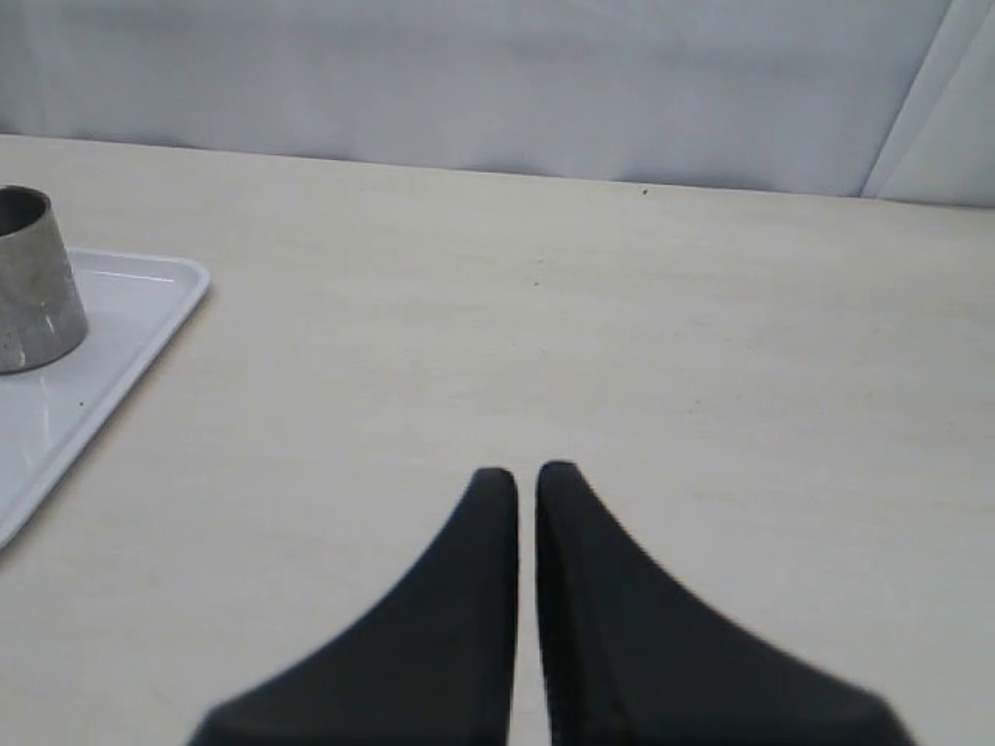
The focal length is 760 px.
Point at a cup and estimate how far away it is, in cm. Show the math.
Pixel: (42, 319)
Opposite edges: (43, 195), (43, 364)
Size in the image = 364 - 195 = 169 px
Physical size: about 9.5 cm
Depth = focal length * physical size / size in the image = 760 * 9.5 / 169 = 42.7 cm
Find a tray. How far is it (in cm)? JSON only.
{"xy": [140, 299], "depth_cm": 49.7}
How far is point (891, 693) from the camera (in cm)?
31.2
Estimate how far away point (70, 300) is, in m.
0.451
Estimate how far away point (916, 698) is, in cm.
31.1
